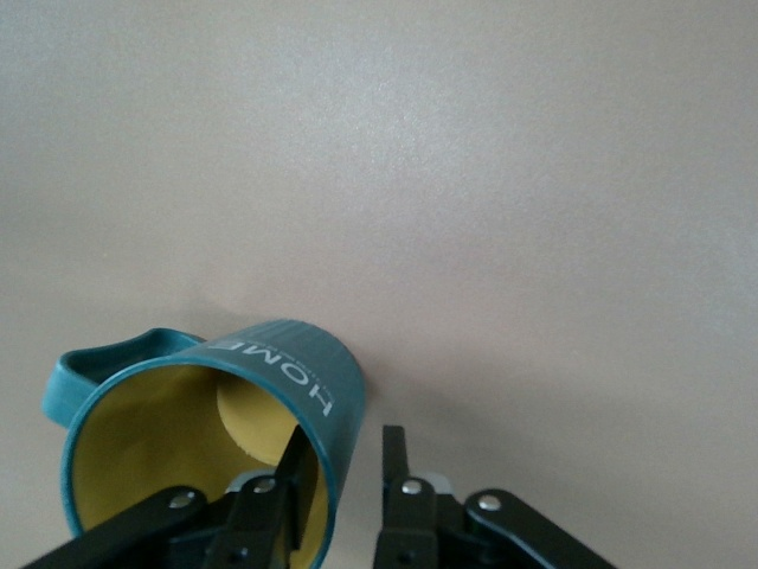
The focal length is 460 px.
<question>The teal cup at <278, 362> sideways from the fingers: how far?</question>
<answer>left 2.3 cm</answer>
